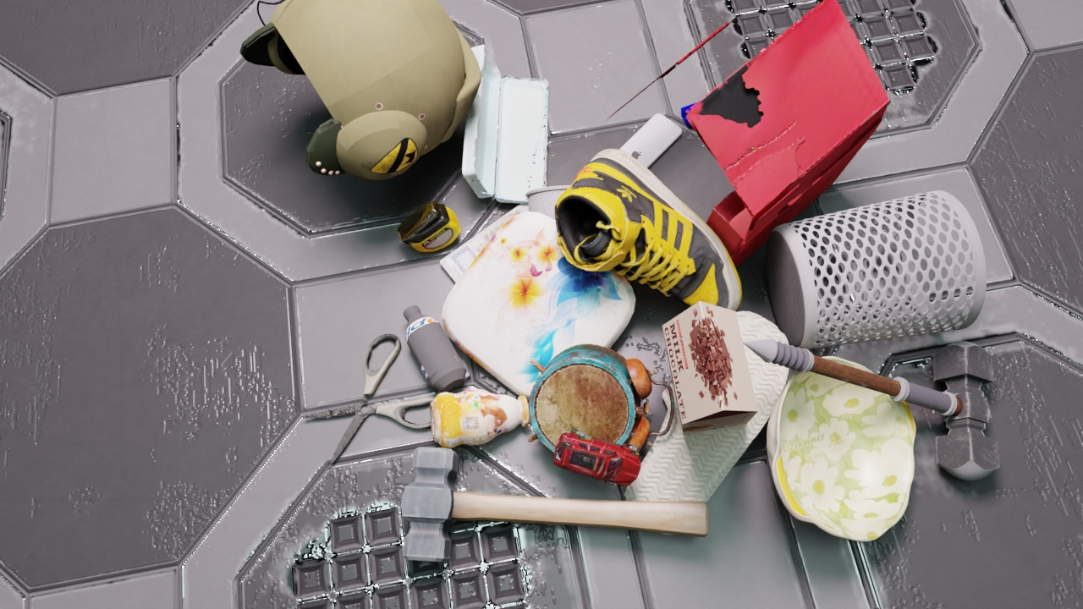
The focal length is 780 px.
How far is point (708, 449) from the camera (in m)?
0.840
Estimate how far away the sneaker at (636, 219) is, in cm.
85.5
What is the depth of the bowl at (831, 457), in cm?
82.3
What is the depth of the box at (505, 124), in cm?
99.7
